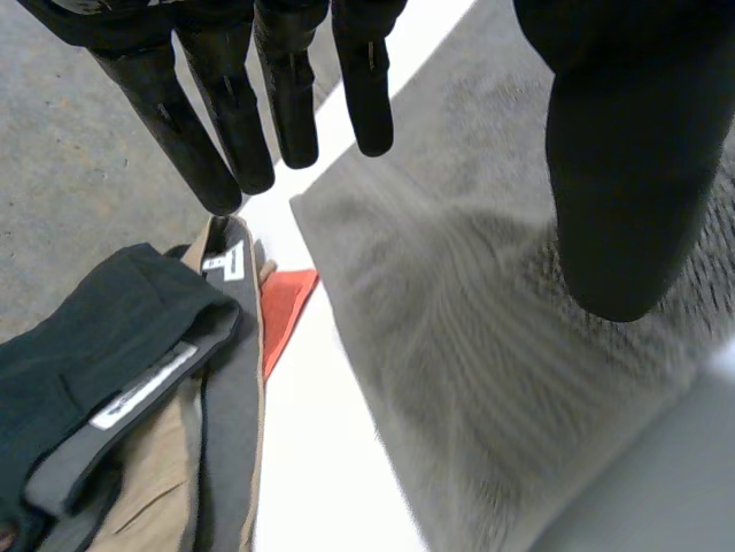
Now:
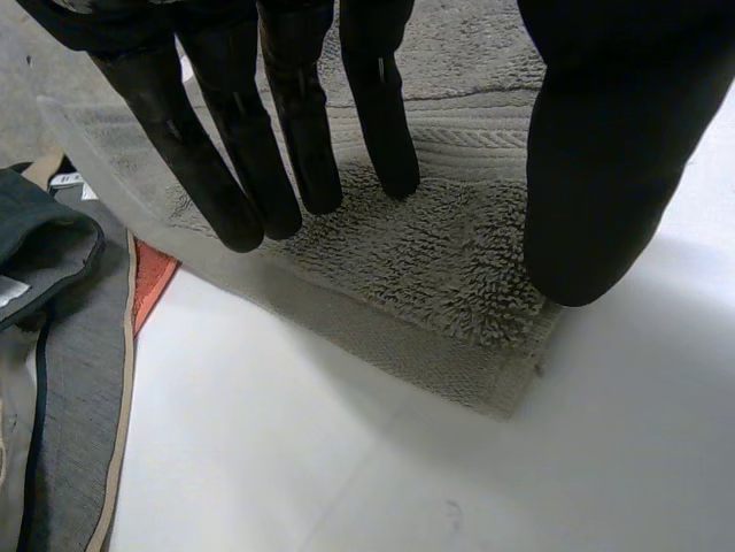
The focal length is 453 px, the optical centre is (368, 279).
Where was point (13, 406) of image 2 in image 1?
[189, 431]
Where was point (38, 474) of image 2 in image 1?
[206, 480]
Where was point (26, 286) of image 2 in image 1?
[196, 348]
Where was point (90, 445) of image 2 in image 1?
[238, 461]
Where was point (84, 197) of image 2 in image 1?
[226, 278]
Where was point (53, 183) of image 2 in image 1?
[204, 267]
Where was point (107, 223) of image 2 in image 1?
[244, 299]
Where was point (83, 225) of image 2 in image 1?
[229, 305]
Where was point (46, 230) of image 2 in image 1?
[206, 308]
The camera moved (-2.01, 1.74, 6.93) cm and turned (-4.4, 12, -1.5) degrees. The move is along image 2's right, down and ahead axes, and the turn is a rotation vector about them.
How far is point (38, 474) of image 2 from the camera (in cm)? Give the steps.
In image 1: (206, 480)
Lens distortion: small
With the camera's turn undone = (206, 480) rotated by (4.4, -12, 1.5) degrees = (91, 452)
Disparity in x = 91 − 38 = 53 px
Pixels from centre = 91 − 368 = -277 px
Depth = (focal length × move right − pixels from centre × move ahead) / disparity = (453 × (-2.01) − (-277) × 6.93) / 53 = (-910.53 − (-1919.61)) / 53 = 1009.08 / 53 = 19.0 cm
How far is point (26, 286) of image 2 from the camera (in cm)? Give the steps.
In image 1: (196, 348)
Lens distortion: small
With the camera's turn undone = (196, 348) rotated by (4.4, -12, 1.5) degrees = (77, 312)
Disparity in x = 77 − 26 = 51 px
Pixels from centre = 77 − 368 = -291 px
Depth = (focal length × move right − pixels from centre × move ahead) / disparity = (453 × (-2.01) − (-291) × 6.93) / 51 = (-910.53 − (-2016.63)) / 51 = 1106.1 / 51 = 21.7 cm
